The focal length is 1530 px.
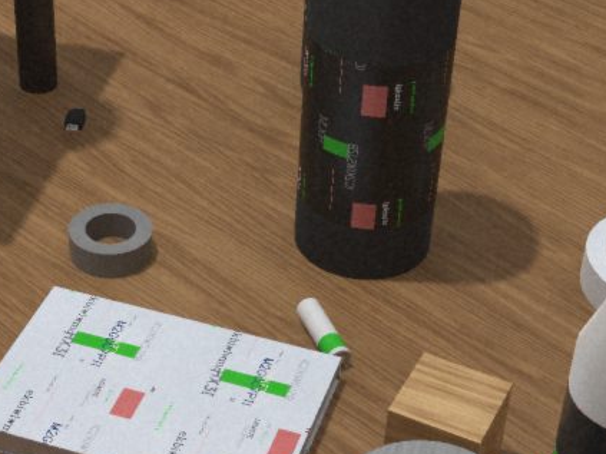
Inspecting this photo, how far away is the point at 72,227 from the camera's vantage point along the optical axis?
955 millimetres

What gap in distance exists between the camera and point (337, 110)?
0.892 meters

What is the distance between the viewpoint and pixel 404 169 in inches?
35.96

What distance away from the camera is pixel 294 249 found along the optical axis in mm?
980

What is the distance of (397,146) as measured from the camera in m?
0.901

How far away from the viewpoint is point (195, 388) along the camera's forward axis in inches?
33.33

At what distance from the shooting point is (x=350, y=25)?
856mm

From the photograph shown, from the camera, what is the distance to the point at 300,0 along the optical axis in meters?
1.243

